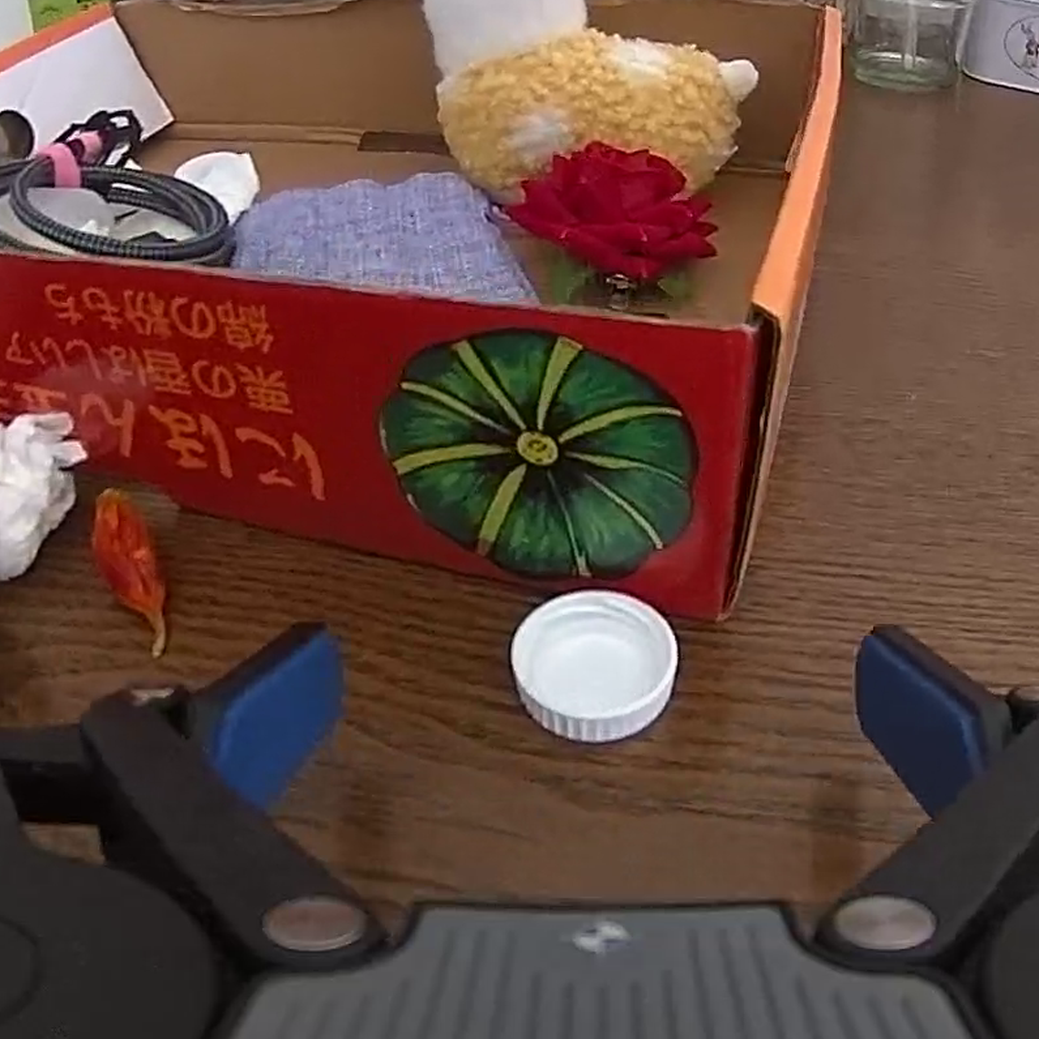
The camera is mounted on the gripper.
To make the white cap at (590, 659) as far from the camera as the plush alpaca, which way would the white cap at (590, 659) need to move, toward the camera or away from the camera?
A: away from the camera
B: toward the camera
A: away from the camera
Relative to the white cap at (590, 659), does the plush alpaca belong to the background or the foreground of the shot?
A: the background
B: the foreground
A: the background
